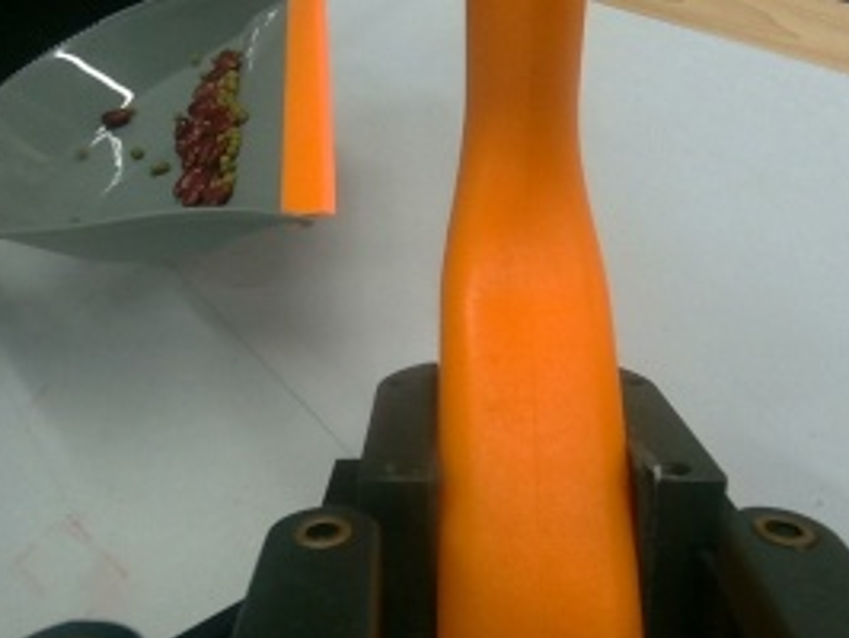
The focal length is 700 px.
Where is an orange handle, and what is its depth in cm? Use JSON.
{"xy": [540, 623], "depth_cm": 7.4}
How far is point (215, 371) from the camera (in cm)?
29.2
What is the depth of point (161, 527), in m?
0.25
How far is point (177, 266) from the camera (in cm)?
34.0
